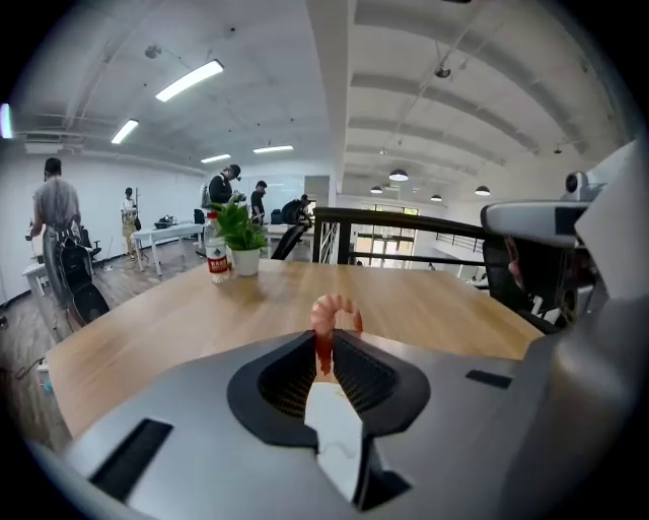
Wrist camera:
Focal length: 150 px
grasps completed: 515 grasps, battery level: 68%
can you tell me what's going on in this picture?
a gripper is holding a pink shrimp-like item in front of a wooden table, with several people and white tables in a big white room behind it.
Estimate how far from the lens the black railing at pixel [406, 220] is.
74 centimeters
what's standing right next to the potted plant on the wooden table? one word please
bottle
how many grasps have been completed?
515 grasps
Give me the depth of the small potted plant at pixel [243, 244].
47 centimeters
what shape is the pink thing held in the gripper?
curved like a hook
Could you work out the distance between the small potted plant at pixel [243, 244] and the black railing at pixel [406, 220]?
76 centimeters
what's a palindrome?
it's a word or phrase that reads the same forwards and backwards, like "level".
